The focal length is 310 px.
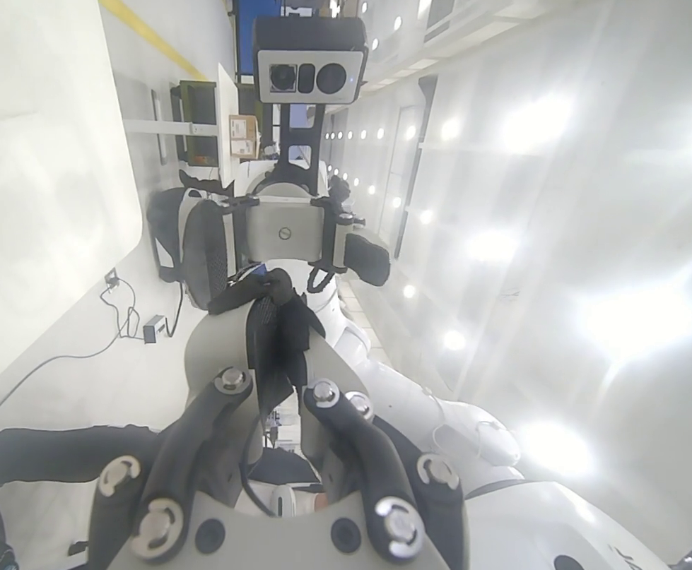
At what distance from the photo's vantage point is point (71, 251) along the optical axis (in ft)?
1.02

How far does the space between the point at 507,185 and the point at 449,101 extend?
1.92m

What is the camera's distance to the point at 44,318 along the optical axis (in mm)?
265

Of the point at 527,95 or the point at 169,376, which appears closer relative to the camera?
the point at 169,376

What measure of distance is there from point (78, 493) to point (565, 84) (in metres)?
5.83

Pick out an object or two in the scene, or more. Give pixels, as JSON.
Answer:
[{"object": "black zip tie", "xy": [276, 350]}]

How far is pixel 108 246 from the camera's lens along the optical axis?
394 mm

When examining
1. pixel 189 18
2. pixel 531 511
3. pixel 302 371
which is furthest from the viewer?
pixel 189 18

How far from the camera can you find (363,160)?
714.4 cm

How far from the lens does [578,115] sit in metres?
4.27

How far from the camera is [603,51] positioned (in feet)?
13.63

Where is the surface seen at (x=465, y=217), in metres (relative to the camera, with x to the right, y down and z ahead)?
(1.690, -0.961, 5.291)

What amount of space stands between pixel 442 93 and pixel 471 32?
0.91 metres

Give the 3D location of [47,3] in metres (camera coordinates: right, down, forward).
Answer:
(-0.300, -0.282, 0.288)

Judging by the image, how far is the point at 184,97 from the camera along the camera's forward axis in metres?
2.52

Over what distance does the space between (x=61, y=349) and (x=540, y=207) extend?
4.98 meters

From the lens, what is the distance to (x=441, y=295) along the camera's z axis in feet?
18.28
